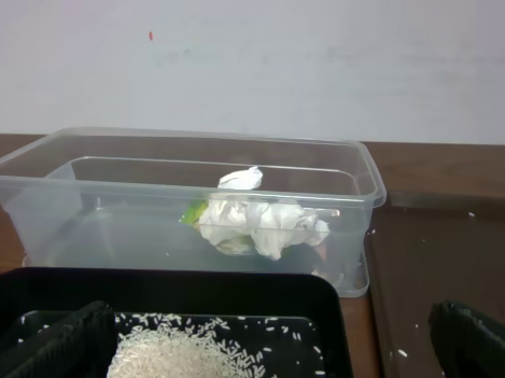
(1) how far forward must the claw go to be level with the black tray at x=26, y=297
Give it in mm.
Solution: 146 millimeters ahead.
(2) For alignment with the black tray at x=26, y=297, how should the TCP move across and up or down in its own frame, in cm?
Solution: It's 20.1 centimeters left and 12.9 centimeters down in the gripper's frame.
